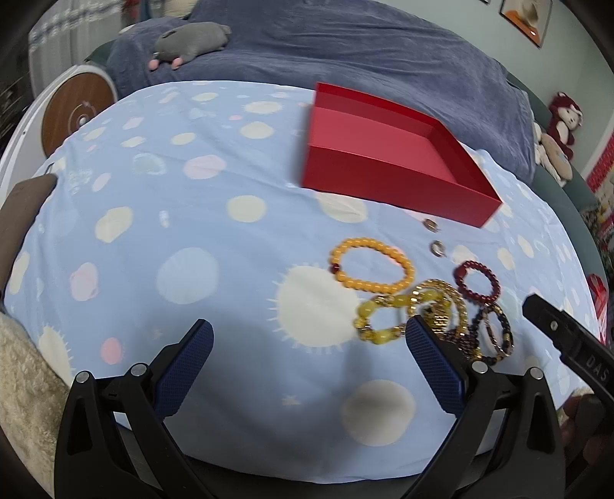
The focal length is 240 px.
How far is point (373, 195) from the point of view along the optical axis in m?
0.228

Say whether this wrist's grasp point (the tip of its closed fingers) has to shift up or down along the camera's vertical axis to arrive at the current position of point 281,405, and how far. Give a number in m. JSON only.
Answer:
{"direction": "down", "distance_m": 0.057}

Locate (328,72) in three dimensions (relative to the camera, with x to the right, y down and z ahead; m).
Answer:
(0.083, -0.704, 0.743)

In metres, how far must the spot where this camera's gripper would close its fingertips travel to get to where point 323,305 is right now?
0.032

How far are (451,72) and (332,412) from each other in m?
1.532

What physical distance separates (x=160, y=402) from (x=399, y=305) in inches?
6.46

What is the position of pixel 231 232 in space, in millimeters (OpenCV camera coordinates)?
(-61, -14, 183)

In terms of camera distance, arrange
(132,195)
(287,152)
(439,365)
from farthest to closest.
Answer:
(287,152), (132,195), (439,365)

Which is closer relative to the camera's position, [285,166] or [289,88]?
[285,166]

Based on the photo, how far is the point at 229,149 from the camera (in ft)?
0.818

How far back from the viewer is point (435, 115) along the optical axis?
0.768 metres

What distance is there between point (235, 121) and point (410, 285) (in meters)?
0.309

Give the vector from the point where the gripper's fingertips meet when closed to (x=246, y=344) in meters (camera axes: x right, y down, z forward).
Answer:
(-0.037, 0.025, 0.005)

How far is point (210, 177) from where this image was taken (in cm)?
21.6

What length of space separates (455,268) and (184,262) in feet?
0.797

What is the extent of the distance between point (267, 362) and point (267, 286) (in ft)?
0.172

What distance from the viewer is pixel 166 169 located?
0.216m

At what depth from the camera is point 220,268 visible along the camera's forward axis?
0.163 m

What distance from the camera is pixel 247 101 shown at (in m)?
0.349

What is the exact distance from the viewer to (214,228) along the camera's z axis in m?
0.181

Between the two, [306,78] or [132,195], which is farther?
[306,78]

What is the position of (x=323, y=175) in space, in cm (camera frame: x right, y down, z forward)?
(1.5, -6.9, 21.2)

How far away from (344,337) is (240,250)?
0.325 ft

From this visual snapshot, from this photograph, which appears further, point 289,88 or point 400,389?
point 289,88

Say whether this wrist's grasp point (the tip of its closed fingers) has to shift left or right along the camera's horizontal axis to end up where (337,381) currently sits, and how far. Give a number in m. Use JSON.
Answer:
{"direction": "right", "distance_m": 0.019}

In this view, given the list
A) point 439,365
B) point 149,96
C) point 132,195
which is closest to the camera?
point 439,365

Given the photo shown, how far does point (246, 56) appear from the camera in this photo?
2.566ft
